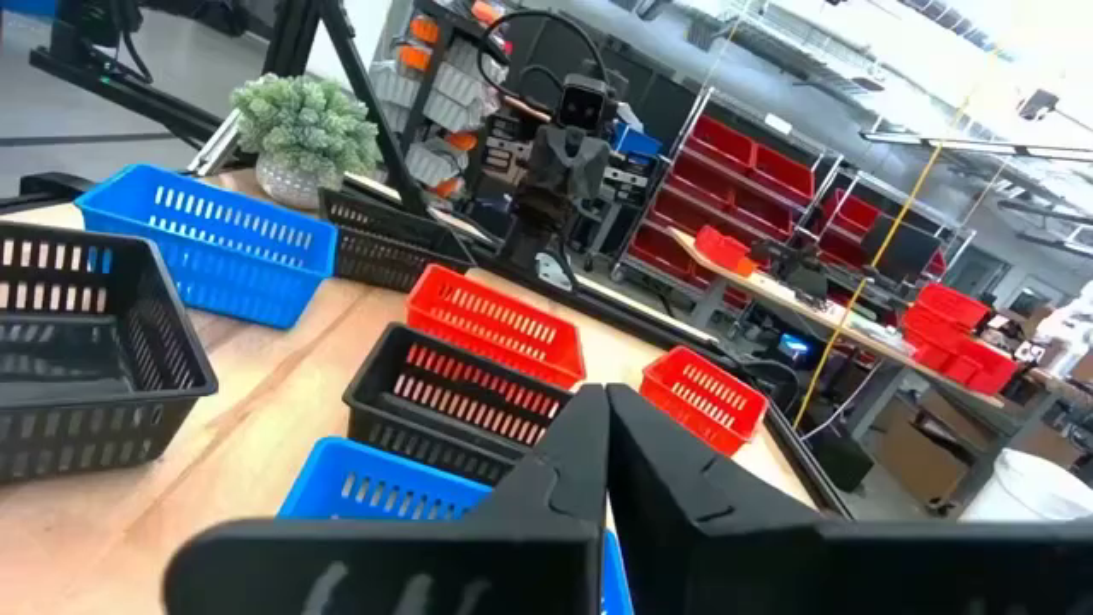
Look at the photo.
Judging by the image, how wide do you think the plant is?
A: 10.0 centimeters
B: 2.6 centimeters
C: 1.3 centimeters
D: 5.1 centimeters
A
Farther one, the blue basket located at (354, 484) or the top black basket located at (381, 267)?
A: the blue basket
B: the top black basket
B
